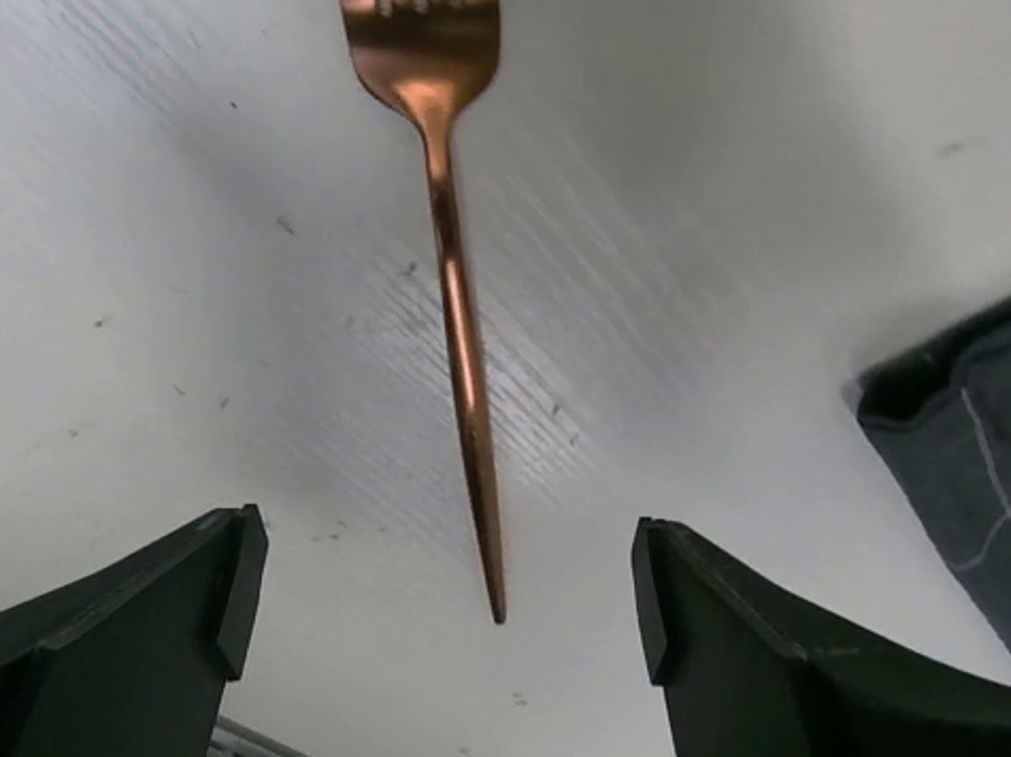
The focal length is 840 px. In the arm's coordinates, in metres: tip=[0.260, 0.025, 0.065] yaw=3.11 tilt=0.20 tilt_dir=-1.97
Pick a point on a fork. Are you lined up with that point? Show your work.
Fork: at (422, 43)
Spot straight below the gripper: (434, 356)
Error right in the image ≈ 0.000 m
Error up in the image ≈ 0.068 m
Image right, in the arm's axes = (cos(yaw), sin(yaw)) = (cos(3.11), sin(3.11)) = (-1.000, 0.032)
Image up, in the arm's axes = (-sin(yaw), cos(yaw)) = (-0.032, -1.000)
Move = error right * image right + error up * image up = 0.000 * (-1.000, 0.032) + 0.068 * (-0.032, -1.000) = (-0.002, -0.068) m
Target = tip + move = (0.260, 0.025) + (-0.002, -0.068) = (0.258, -0.043) m
Length of the move = sqrt((-0.002)^2 + (-0.068)^2) = 0.068 m
Lined up (within 0.02 m)? 0.068 >= 0.02, so no
